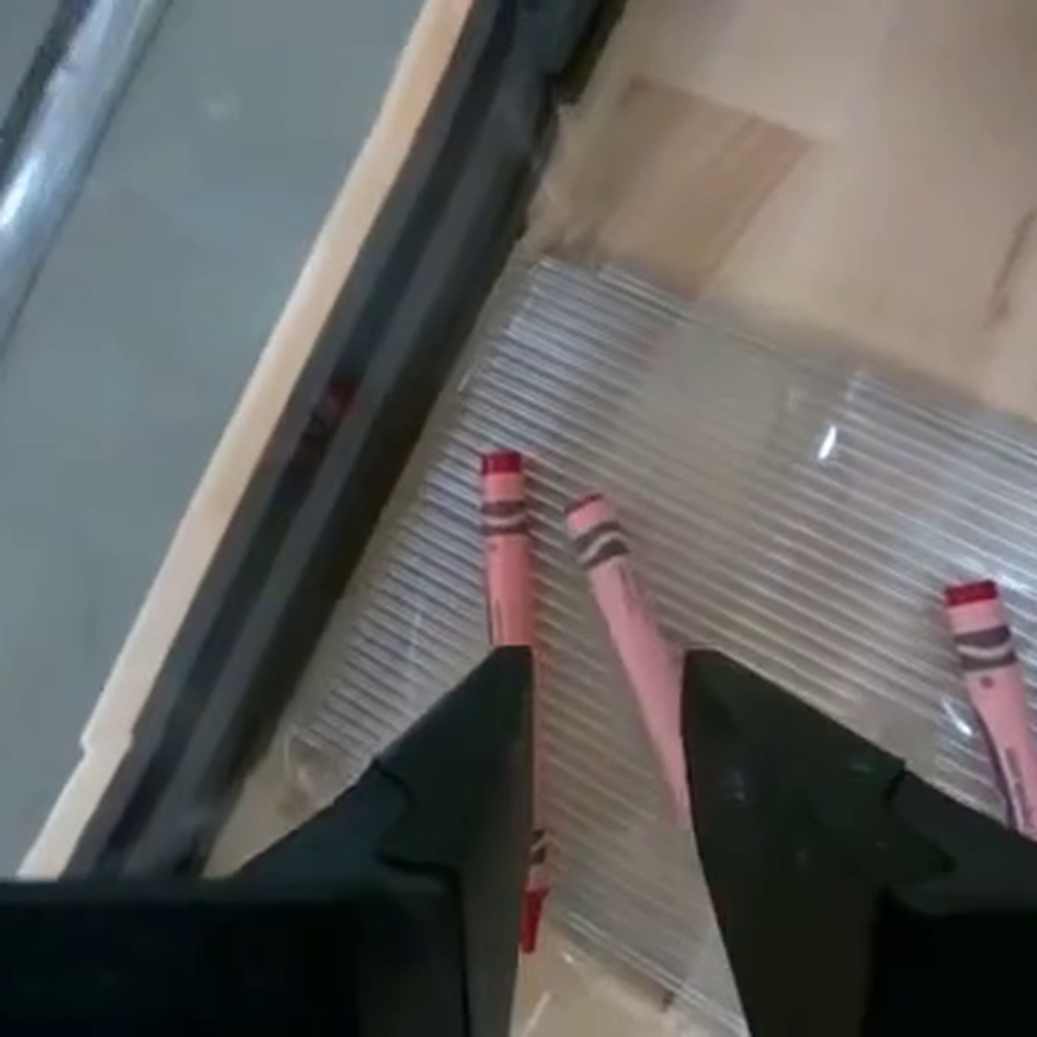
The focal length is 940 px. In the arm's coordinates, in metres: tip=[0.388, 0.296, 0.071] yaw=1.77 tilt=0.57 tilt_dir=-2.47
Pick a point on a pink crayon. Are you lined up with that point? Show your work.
Pink crayon: at (612, 623)
Where the gripper would land: (688, 682)
Offset right in the picture ≈ -0.014 m
Offset up in the picture ≈ 0.012 m
Picture right, in the arm's axes = (cos(yaw), sin(yaw)) = (cos(1.77), sin(1.77)) = (-0.198, 0.980)
Picture up, in the arm's axes = (-sin(yaw), cos(yaw)) = (-0.980, -0.198)
Move = offset right × picture right + offset up × picture up = -0.014 × (-0.198, 0.980) + 0.012 × (-0.980, -0.198) = (-0.009, -0.016) m
Goal = tip + move = (0.388, 0.296) + (-0.009, -0.016) = (0.379, 0.280) m
Distance to move = √((-0.009)² + (-0.016)²) = 0.018 m
Lined up (within 0.02 m)? 0.018 < 0.02, so yes
